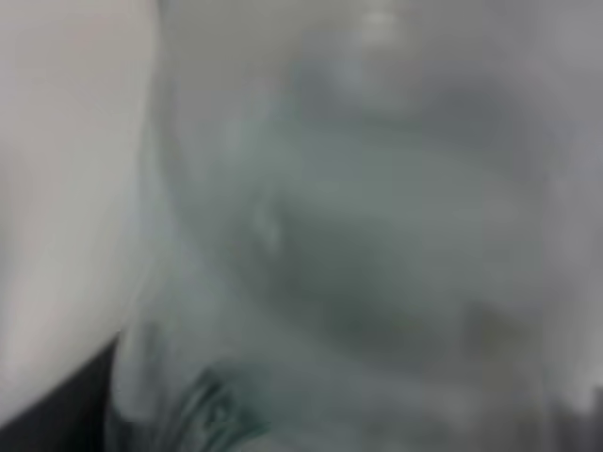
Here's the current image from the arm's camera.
Of the spot at (x=82, y=306) and the spot at (x=42, y=139), which one is farther from the camera?
A. the spot at (x=82, y=306)
B. the spot at (x=42, y=139)
B
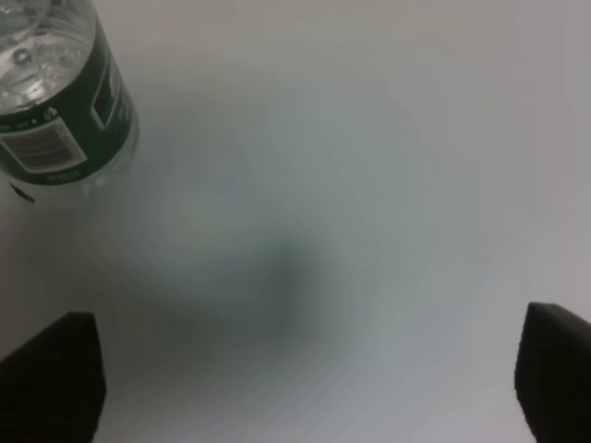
Of the spot at (x=255, y=216) and the spot at (x=378, y=37), which one is farther from the camera?
A. the spot at (x=255, y=216)
B. the spot at (x=378, y=37)
B
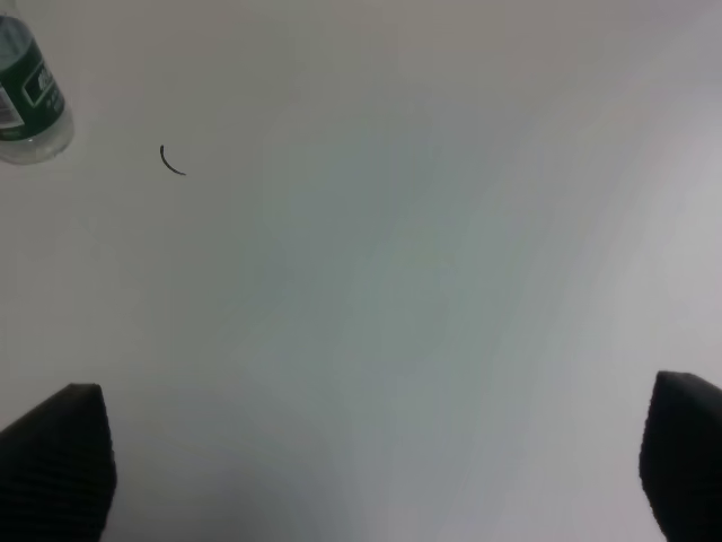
Of the spot at (x=235, y=31) and the spot at (x=155, y=250), which one is farther from the camera?
A. the spot at (x=235, y=31)
B. the spot at (x=155, y=250)
A
